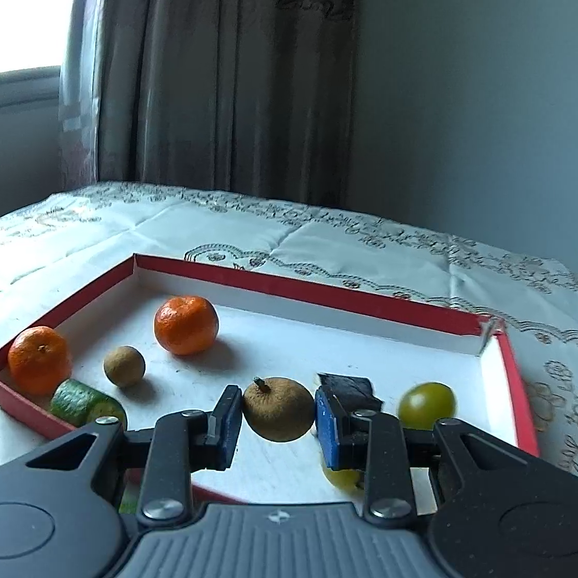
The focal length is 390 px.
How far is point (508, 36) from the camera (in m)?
0.77
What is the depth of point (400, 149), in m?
1.12
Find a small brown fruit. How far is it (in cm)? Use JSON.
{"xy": [279, 409], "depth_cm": 12.5}
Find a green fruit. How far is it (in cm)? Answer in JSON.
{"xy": [429, 402], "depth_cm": 19.8}
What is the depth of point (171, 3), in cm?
64.6
